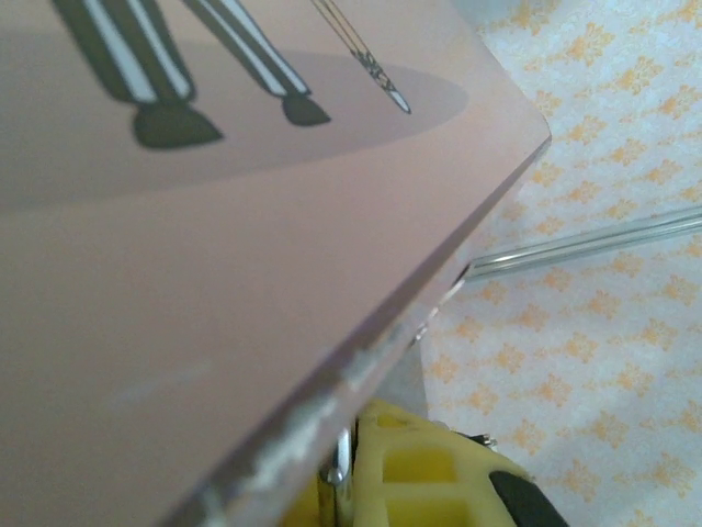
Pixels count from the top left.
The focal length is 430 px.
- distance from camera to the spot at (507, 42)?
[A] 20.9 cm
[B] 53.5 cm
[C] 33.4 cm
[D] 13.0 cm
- B
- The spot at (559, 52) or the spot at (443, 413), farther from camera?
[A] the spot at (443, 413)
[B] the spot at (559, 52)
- A
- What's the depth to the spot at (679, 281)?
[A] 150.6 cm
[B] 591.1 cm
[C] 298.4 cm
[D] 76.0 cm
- D
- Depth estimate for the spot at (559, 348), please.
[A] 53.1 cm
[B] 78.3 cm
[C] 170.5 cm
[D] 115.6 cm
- B
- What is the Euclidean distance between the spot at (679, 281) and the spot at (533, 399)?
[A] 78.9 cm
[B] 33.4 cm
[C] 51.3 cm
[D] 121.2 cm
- B
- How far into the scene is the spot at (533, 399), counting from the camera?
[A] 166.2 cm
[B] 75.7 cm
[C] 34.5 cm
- B
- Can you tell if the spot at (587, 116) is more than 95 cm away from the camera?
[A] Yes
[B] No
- B
